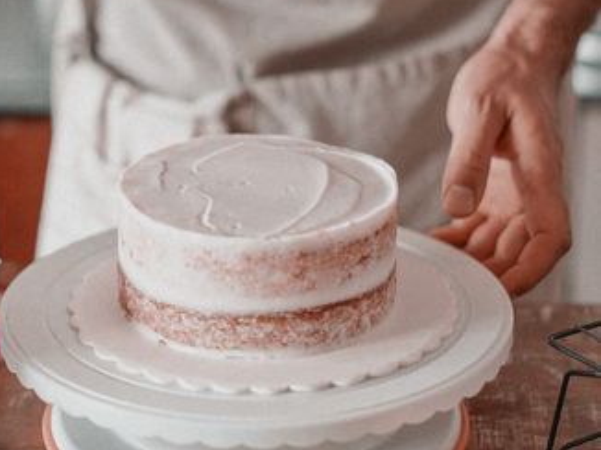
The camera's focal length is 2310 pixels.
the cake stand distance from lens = 1.18 metres
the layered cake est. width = 0.15 metres
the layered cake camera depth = 1.23 metres
